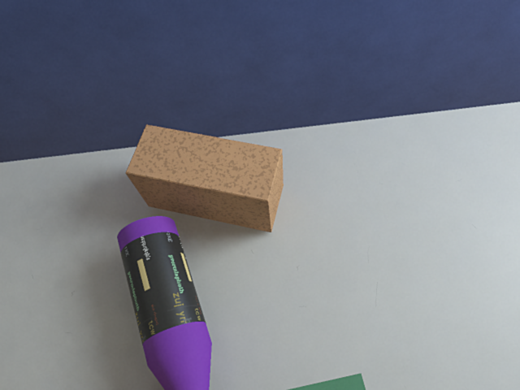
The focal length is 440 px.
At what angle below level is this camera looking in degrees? 64
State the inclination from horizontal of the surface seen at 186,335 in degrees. 28
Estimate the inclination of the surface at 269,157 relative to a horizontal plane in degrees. 0
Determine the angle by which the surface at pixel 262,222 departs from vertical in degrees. 0
